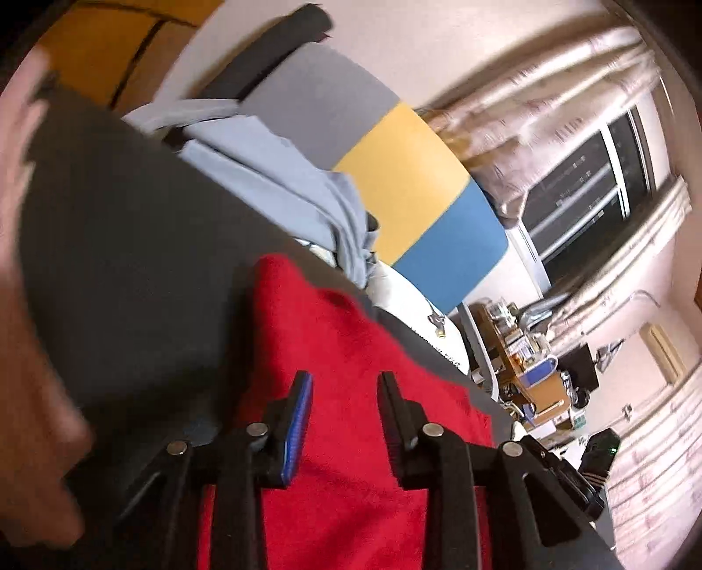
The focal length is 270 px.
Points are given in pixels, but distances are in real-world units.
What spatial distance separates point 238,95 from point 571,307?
200.9 cm

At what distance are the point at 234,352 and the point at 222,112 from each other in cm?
61.9

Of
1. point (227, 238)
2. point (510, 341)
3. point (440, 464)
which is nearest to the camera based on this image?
point (440, 464)

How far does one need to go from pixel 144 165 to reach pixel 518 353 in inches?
64.20

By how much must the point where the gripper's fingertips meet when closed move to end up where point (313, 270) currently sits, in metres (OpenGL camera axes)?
(-0.037, 0.076, -0.181)

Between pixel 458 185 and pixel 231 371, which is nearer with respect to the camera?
pixel 231 371

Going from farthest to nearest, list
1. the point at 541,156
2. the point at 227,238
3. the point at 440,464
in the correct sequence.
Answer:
the point at 541,156 > the point at 227,238 > the point at 440,464

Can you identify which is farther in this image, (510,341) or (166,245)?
(510,341)

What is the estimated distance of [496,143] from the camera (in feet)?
2.536

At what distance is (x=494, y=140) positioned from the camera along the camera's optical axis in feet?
2.513

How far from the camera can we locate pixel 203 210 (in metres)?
0.235

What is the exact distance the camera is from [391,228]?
87.4 cm

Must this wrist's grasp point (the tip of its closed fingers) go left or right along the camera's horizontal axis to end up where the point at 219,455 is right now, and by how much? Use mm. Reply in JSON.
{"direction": "left", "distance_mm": 38}

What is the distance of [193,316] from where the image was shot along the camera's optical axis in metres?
0.171

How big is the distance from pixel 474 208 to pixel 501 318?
0.734 metres

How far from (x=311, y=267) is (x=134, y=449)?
0.260m

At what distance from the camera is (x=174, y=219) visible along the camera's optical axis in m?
0.202

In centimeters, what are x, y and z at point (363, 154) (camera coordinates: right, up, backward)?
(5.7, 46.3, -73.5)

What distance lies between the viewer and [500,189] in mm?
864

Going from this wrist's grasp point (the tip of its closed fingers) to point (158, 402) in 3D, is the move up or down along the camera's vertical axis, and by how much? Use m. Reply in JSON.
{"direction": "down", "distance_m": 0.021}

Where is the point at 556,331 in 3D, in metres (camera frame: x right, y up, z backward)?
(1.368, -0.165, -1.347)

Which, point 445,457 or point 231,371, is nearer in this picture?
point 445,457

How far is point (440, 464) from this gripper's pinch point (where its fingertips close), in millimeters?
74

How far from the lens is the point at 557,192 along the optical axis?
109.6 centimetres

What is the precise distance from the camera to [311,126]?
68.1 centimetres

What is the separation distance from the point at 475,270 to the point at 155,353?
109.5 cm

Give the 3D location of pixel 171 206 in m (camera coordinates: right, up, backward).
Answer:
(-0.165, 0.094, -0.206)
